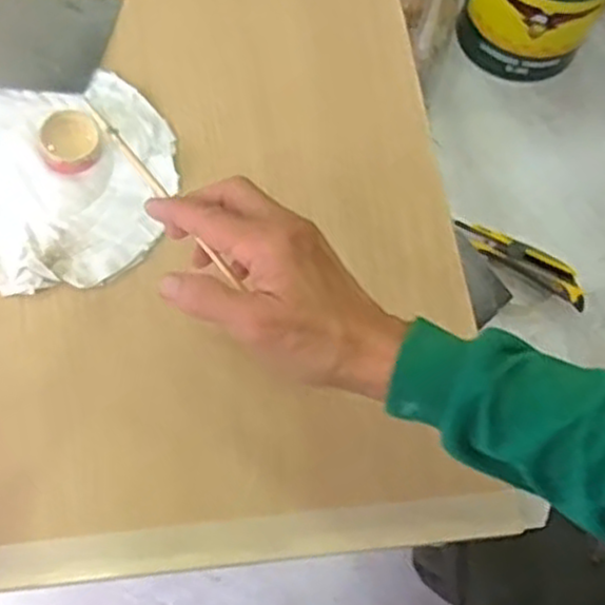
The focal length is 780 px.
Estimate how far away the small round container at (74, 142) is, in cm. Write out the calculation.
Edge pixels: (70, 109), (70, 175)
Physical size ~ 4.5 cm
Size in the image = 175 - 109 = 66 px
Depth = focal length * physical size / size in the image = 780 * 4.5 / 66 = 53.2 cm
